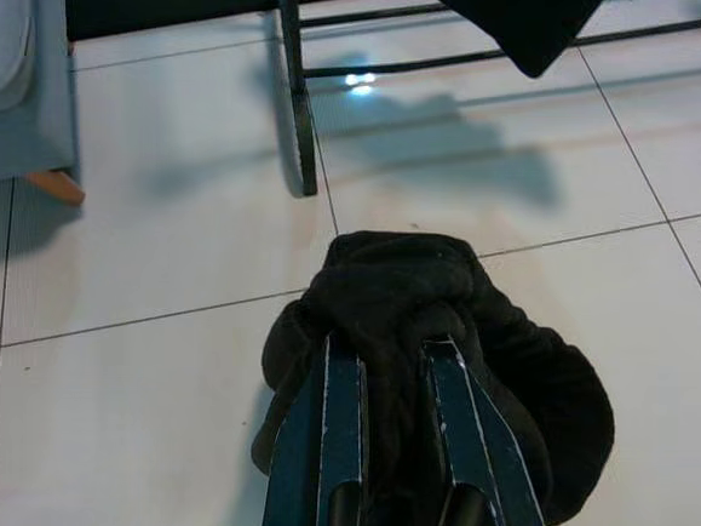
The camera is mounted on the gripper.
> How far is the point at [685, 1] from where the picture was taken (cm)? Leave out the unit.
106.0
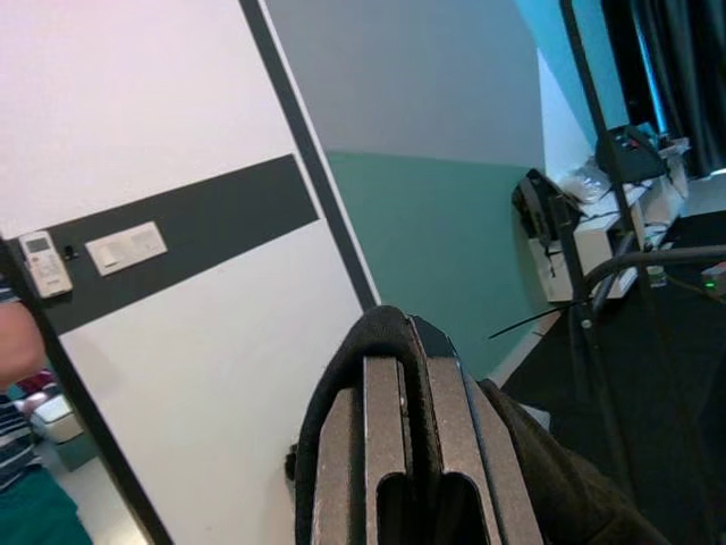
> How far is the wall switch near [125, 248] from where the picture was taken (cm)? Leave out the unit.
105.0
